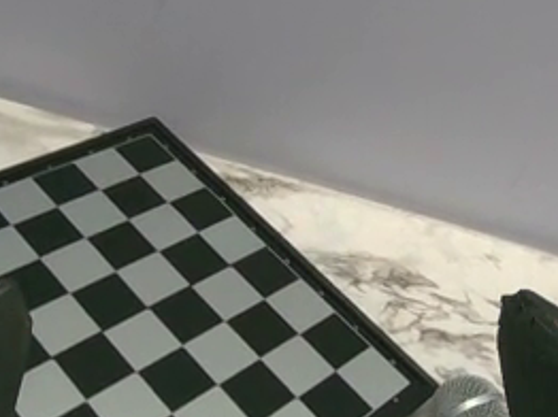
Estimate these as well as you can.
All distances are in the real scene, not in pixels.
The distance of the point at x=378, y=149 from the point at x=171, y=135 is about 0.168 meters.
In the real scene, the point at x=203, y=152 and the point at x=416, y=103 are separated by 0.185 meters, point to point.
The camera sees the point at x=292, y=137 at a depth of 0.685 meters.
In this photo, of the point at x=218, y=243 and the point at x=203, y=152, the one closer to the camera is the point at x=218, y=243.
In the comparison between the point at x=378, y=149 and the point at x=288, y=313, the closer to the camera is the point at x=288, y=313.
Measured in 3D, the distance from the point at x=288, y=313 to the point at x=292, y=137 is 0.174 meters.
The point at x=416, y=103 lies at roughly 0.645 meters from the camera.
